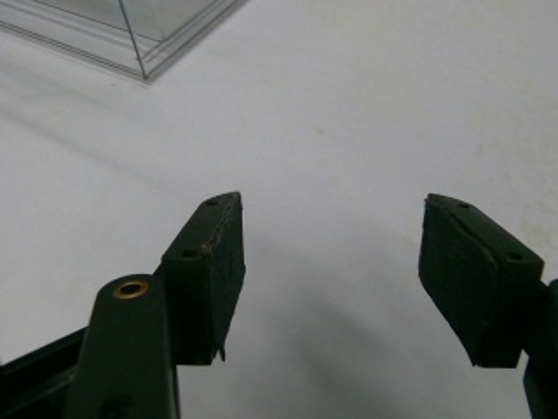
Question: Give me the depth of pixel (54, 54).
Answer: 21.9 cm.

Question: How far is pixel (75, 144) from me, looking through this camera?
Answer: 18.0 cm.

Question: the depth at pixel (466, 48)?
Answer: 22.9 cm.

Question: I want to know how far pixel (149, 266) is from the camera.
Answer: 14.4 cm.

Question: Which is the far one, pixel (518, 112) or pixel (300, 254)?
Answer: Pixel (518, 112).

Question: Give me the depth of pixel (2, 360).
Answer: 12.0 cm.

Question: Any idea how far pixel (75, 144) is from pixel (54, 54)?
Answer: 7.6 cm.

